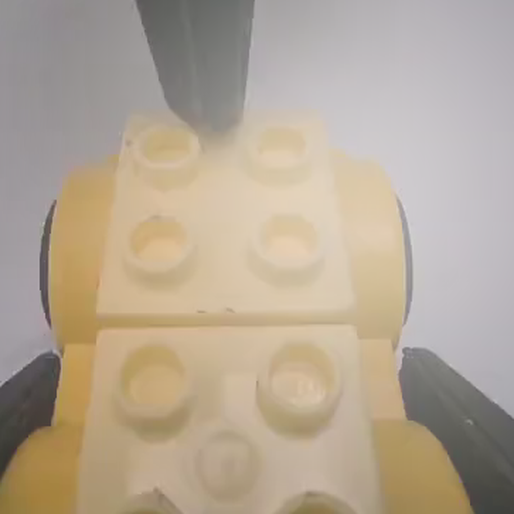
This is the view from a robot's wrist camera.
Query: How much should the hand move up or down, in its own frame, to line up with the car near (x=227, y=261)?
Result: 32 mm up.
